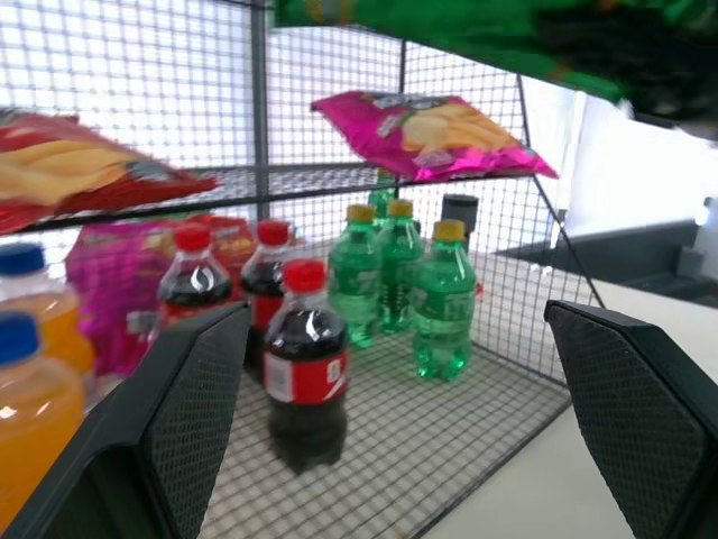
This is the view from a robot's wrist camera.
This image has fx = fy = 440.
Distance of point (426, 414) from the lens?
About 39.0 cm.
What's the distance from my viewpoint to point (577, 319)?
9.2 cm, roughly.
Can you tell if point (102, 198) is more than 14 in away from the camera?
No.
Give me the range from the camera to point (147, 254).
It's roughly 47.1 cm from the lens.
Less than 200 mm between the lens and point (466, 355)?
No.
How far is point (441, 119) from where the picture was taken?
I'd estimate 37.0 cm.
